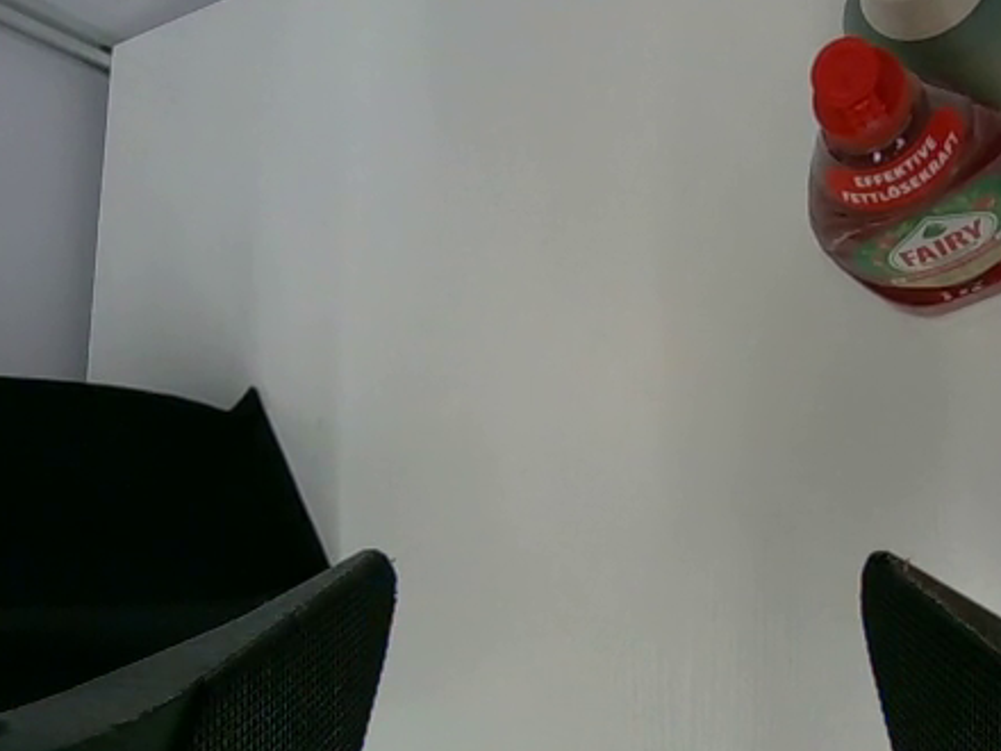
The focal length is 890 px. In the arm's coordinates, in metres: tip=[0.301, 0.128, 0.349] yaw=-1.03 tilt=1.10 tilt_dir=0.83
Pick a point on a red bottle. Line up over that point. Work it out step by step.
Red bottle: pixel (927, 210)
Spot straight below the gripper: (975, 567)
Gap right in the picture ≈ 0.011 m, ignoring height (the point only appears left of the landing spot because of the viewpoint)
Gap up in the picture ≈ 0.133 m
Picture right, in the arm's axes = (cos(yaw), sin(yaw)) = (cos(-1.03), sin(-1.03)) = (0.515, -0.857)
Picture up, in the arm's axes = (-sin(yaw), cos(yaw)) = (0.857, 0.515)
Move = gap right * picture right + gap up * picture up = 0.011 * (0.515, -0.857) + 0.133 * (0.857, 0.515) = (0.120, 0.059) m
Goal = tip + move = (0.301, 0.128) + (0.120, 0.059) = (0.421, 0.187) m
Length of the move = sqrt(0.120^2 + 0.059^2) = 0.134 m
Lined up before moving (within 0.02 m)? 0.134 >= 0.02, so no
